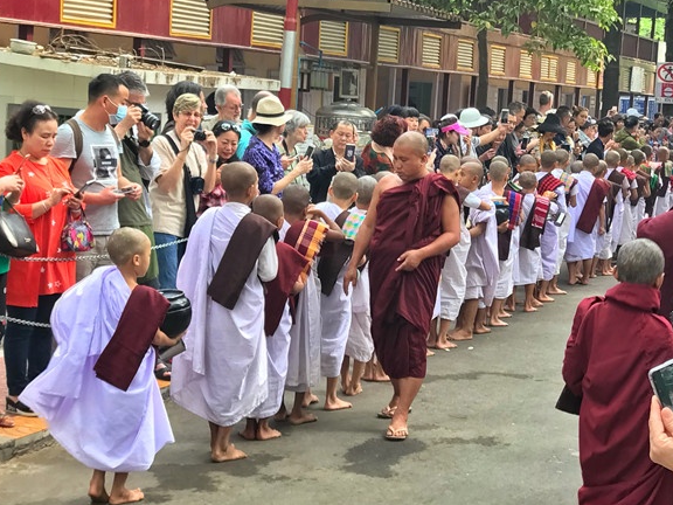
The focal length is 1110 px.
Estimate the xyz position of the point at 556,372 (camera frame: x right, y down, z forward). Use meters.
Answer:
(1.85, 1.01, 9.29)

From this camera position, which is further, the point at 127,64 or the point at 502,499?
the point at 127,64

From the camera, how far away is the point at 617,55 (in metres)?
30.6

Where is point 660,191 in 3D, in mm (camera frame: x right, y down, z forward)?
(5163, -977, 17570)

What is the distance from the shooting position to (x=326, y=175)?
391 inches

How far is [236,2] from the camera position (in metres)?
15.0

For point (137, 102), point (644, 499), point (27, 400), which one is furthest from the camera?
point (137, 102)

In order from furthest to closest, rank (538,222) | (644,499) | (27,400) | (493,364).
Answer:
1. (538,222)
2. (493,364)
3. (27,400)
4. (644,499)

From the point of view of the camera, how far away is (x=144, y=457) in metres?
5.69

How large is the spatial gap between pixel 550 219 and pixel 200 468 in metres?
6.78

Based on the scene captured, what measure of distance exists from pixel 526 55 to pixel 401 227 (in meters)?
26.2

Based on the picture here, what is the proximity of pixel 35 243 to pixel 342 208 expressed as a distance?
2.28 meters

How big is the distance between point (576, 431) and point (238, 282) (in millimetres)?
2572

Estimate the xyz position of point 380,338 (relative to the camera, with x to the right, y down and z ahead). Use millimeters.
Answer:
(288, 563, 7297)

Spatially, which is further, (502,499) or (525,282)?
(525,282)

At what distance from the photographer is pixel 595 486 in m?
4.85

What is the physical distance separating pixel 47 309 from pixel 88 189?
33.5 inches

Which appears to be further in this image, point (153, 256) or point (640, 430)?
point (153, 256)

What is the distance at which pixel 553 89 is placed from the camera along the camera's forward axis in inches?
1491

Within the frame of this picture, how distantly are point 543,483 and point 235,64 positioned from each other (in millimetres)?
13950

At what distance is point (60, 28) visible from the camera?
14.8 m

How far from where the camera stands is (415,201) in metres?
7.24

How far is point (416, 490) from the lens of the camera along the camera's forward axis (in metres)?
6.14
